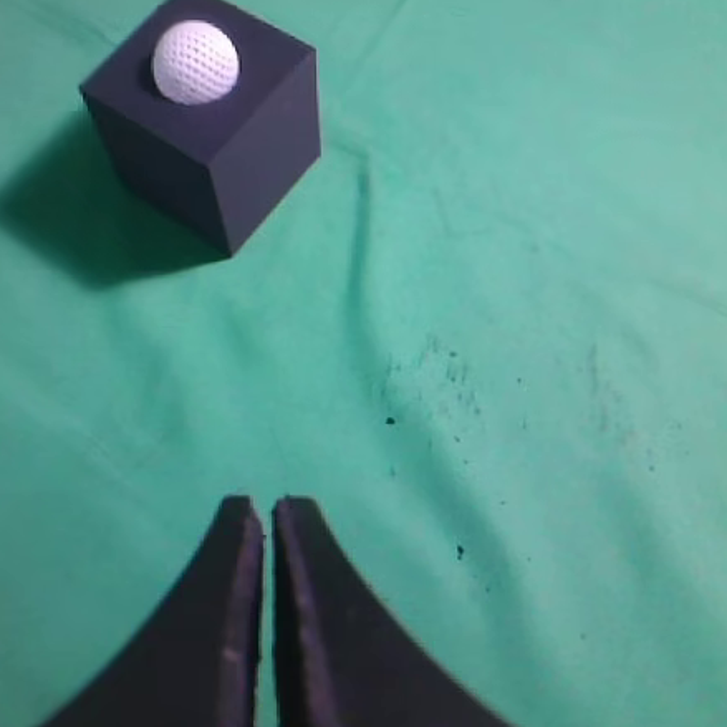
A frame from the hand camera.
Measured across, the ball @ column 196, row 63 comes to 4.0 centimeters.
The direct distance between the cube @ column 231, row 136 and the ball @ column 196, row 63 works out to 3.7 centimeters.
